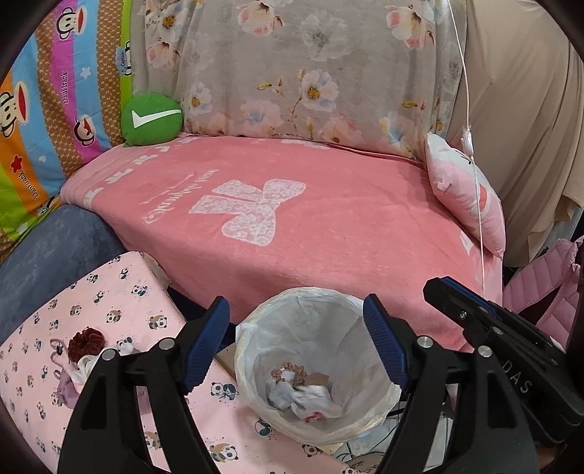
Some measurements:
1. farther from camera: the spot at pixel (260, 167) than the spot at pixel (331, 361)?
Yes
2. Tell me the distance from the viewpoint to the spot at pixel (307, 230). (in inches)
About 17.4 in
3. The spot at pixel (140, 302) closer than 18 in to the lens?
Yes
